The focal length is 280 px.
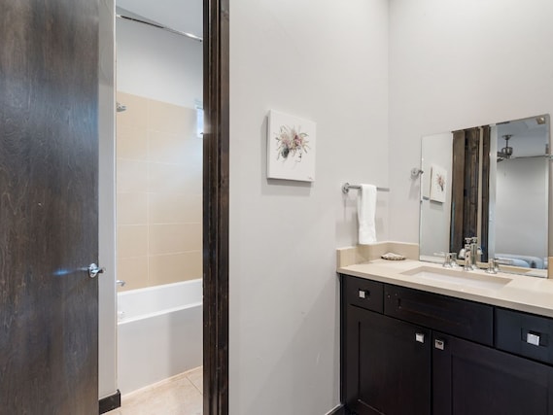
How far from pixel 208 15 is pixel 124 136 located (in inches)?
65.4

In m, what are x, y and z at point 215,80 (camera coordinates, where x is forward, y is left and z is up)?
(1.17, 0.25, 0.53)

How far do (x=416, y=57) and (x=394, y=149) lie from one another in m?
0.62

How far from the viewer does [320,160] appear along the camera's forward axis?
61.8 inches

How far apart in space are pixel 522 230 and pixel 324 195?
1.07m

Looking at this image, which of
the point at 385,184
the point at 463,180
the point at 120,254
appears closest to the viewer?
the point at 463,180

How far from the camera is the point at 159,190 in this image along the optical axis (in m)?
2.64

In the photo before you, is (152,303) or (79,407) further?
(152,303)

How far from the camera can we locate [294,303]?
1.45 meters

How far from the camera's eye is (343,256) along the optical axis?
1671mm

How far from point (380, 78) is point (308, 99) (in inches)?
32.4

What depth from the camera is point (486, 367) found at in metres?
1.14

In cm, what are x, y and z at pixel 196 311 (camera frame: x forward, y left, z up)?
(224, 63, -82)

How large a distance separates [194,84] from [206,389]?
2.68m

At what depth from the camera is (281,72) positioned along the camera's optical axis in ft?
4.55

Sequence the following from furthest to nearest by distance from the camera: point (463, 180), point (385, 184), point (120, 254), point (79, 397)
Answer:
1. point (120, 254)
2. point (385, 184)
3. point (463, 180)
4. point (79, 397)

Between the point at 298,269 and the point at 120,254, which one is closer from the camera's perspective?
the point at 298,269

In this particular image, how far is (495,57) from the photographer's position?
1.60m

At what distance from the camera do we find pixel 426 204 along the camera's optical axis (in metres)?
1.88

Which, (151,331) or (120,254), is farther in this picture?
(120,254)

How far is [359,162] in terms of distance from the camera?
1826mm

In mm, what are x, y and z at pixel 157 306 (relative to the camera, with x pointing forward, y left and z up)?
(2560, 1077, -899)

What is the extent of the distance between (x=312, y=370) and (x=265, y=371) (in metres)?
0.33
